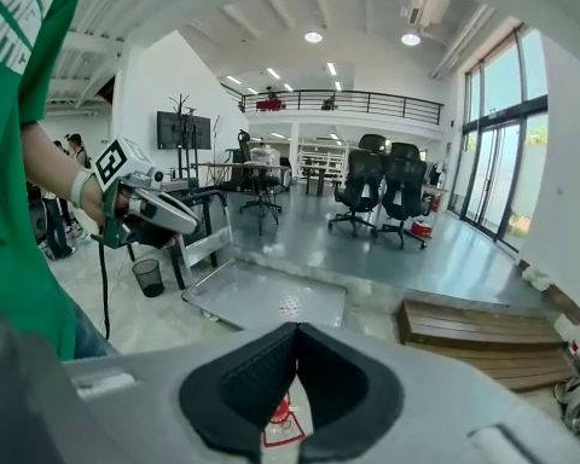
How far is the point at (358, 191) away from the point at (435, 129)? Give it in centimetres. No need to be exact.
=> about 573 cm
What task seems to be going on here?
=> Using hand-held grippers, task unclear
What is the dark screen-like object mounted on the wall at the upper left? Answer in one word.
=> Television
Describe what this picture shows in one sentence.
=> A wide-angle view from a gripper shows a bright, high-ceilinged office with black chairs, tall windows and an upper balcony, while a person in green holds a device with a black-and-white marker on the left.
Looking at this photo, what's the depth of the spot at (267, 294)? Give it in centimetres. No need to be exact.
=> about 130 cm
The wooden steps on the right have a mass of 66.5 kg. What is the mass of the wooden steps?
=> 66.5 kg
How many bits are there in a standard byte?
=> Eight
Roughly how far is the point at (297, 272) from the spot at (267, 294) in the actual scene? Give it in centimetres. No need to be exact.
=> about 35 cm
